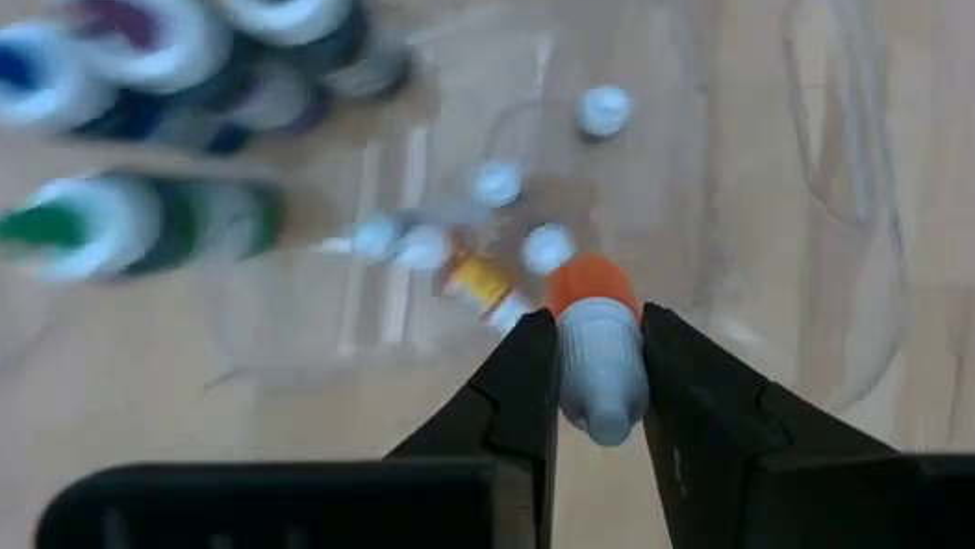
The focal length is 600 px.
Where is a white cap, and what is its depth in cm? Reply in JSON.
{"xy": [607, 104], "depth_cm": 21.7}
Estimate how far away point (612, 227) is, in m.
0.259
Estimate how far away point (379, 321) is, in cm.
26.1
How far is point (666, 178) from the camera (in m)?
0.259
